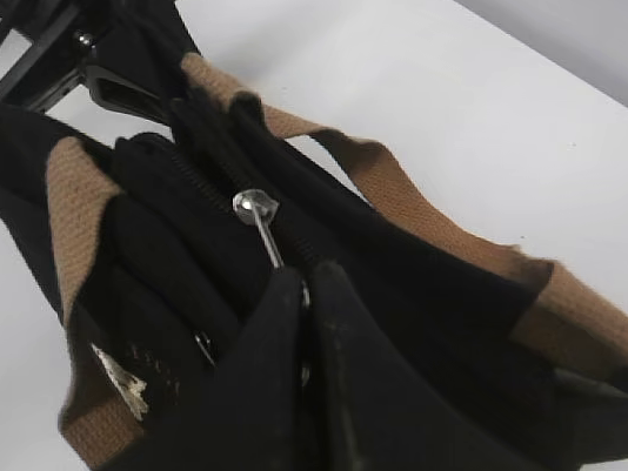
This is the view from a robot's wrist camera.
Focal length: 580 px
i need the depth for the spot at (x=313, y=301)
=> Estimated at 0.105 metres.
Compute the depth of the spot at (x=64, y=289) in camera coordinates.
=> I'd estimate 0.192 metres.
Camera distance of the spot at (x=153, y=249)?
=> About 0.169 metres.
